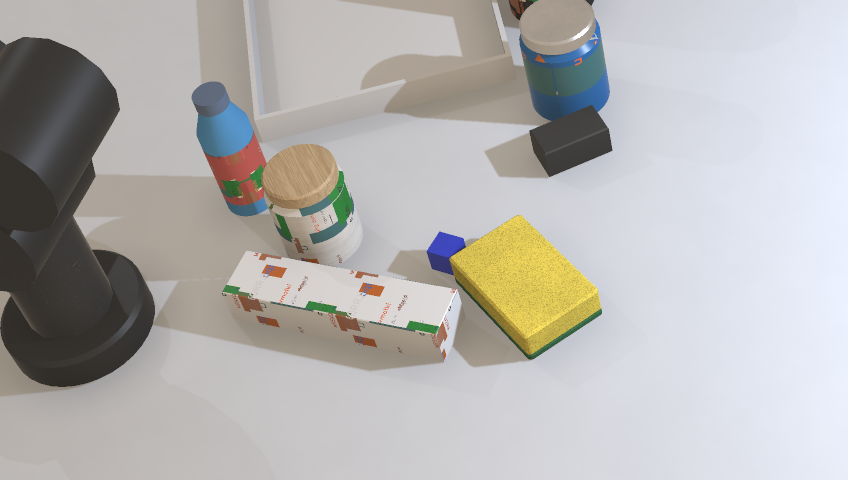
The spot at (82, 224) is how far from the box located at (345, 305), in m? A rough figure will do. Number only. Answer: 0.3
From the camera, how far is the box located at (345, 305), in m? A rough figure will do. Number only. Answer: 1.3
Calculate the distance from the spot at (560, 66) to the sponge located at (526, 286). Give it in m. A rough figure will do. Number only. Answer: 0.2
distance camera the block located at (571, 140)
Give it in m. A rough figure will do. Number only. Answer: 1.4
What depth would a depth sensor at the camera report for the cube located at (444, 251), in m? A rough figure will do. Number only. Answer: 1.3
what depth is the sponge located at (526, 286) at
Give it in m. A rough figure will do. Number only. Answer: 1.3
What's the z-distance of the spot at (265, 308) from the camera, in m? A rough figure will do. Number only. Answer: 1.3
